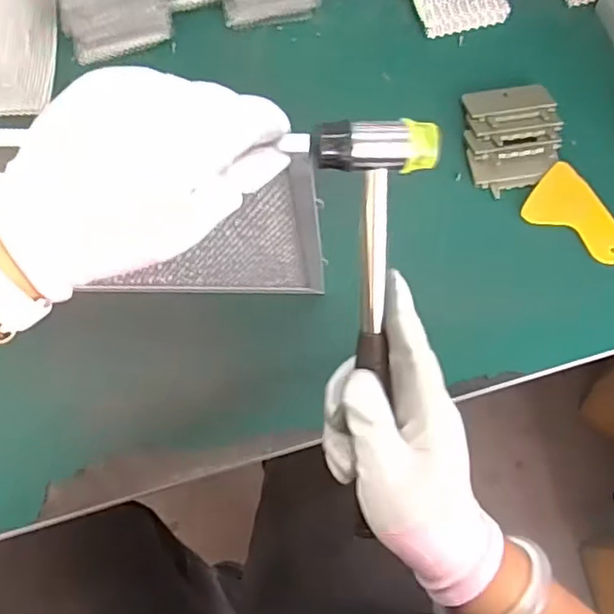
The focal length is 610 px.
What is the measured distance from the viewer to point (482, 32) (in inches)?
24.86

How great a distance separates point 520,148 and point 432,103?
98 millimetres

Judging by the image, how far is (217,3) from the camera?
2.102 ft

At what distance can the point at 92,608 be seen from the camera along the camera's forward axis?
2.116ft

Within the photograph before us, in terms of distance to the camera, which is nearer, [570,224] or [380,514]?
[380,514]

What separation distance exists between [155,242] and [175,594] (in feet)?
1.908

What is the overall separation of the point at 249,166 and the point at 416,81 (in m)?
0.380

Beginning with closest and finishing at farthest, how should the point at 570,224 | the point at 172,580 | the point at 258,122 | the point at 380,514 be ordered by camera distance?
the point at 258,122, the point at 380,514, the point at 570,224, the point at 172,580

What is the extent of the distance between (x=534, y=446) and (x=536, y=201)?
0.799 m

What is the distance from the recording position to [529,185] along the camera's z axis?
1.840ft

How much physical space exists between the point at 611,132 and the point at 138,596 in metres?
0.695

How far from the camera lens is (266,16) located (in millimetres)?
634

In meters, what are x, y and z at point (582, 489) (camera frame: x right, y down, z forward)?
(0.532, 0.353, 1.164)

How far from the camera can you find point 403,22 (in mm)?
632

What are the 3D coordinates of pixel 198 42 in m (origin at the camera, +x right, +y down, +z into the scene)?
(-0.114, -0.279, 0.638)

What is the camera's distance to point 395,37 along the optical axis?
62.5 centimetres

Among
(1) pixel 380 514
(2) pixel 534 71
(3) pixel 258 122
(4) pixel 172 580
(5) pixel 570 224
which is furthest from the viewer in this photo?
(4) pixel 172 580

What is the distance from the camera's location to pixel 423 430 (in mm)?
323

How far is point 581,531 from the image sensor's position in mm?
1155

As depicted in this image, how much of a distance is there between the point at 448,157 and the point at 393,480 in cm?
36.1

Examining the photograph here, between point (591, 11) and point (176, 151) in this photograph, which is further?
point (591, 11)

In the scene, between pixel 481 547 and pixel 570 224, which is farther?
pixel 570 224

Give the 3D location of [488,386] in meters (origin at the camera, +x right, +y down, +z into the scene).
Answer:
(0.152, 0.066, 0.504)
